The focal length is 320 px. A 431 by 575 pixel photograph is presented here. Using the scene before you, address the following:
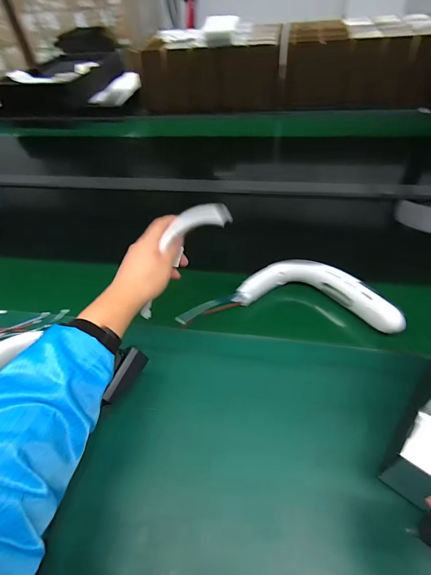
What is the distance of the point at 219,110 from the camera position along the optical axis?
3.765 feet

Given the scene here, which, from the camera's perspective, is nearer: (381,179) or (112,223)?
(112,223)

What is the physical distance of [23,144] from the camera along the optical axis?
1.339 m

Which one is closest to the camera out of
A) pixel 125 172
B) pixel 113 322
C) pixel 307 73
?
pixel 113 322

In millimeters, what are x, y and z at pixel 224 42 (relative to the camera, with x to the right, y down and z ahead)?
(29, -752, 995)

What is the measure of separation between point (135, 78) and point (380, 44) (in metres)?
0.772

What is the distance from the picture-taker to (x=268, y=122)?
117.4cm

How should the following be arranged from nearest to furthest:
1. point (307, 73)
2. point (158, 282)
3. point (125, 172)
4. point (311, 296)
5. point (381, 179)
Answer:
point (158, 282), point (311, 296), point (307, 73), point (381, 179), point (125, 172)

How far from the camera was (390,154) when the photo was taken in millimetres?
1133

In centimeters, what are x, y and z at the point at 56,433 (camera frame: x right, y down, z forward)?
(-14.0, 12.9, 28.6)

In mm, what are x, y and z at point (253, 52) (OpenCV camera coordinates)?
(118, -736, 1018)

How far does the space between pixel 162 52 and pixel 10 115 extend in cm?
65.0

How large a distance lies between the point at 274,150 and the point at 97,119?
69.9 cm

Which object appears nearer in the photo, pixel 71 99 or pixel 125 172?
pixel 71 99

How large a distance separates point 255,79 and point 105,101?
1.757ft

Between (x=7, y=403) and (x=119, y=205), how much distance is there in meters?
0.862

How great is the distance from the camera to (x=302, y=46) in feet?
3.285

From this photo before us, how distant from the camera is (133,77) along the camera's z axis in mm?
1106

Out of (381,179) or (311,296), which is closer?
(311,296)

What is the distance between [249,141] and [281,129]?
0.403ft

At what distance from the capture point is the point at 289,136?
3.913ft

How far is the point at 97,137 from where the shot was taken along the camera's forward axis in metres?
1.343

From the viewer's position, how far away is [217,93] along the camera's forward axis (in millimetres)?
1108
